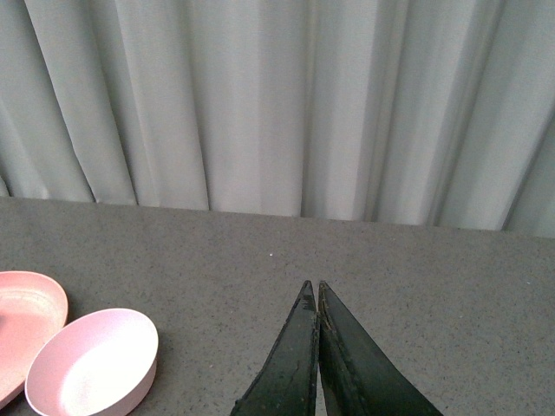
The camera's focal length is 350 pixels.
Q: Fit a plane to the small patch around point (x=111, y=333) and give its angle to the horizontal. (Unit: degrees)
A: 61
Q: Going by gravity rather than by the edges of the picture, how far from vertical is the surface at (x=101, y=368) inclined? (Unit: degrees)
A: 80
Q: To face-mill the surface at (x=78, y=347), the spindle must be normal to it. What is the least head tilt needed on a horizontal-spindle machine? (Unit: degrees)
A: 31
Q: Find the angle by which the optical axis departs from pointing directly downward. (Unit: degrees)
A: 58
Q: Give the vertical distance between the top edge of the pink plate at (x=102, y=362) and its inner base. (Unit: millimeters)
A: 40
